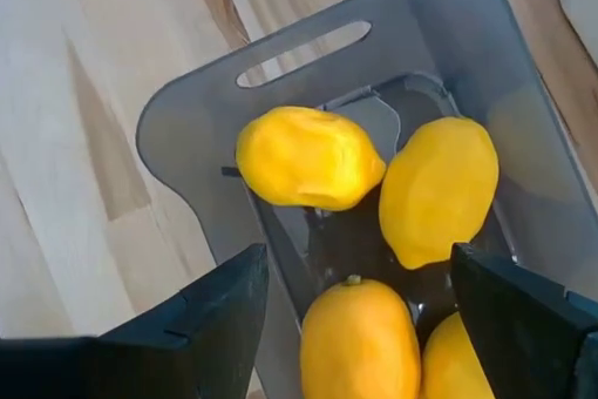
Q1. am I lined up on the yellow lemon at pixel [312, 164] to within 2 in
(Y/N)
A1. Y

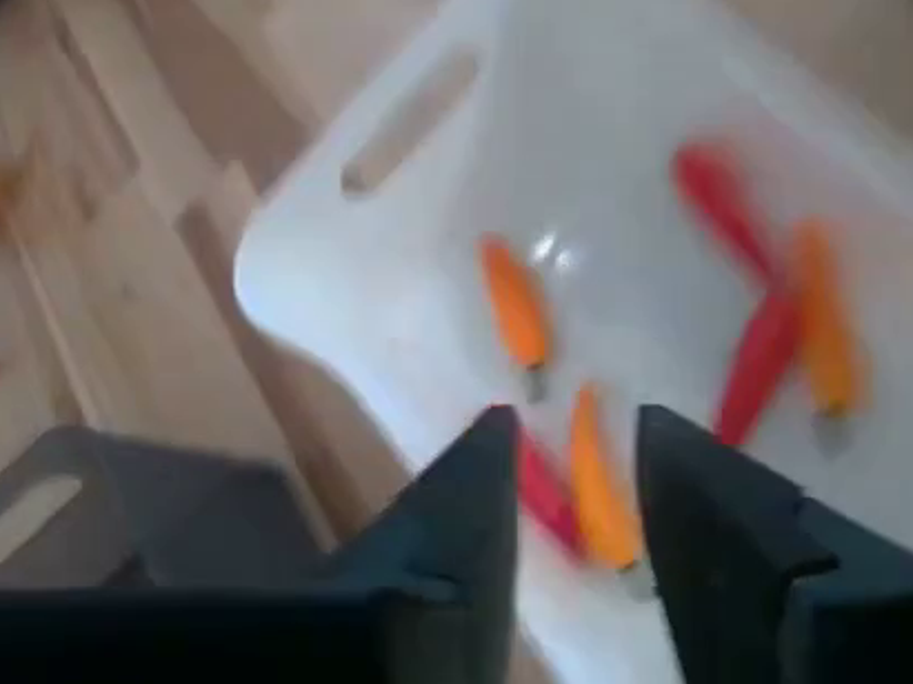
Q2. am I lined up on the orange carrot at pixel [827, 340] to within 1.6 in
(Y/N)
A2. N

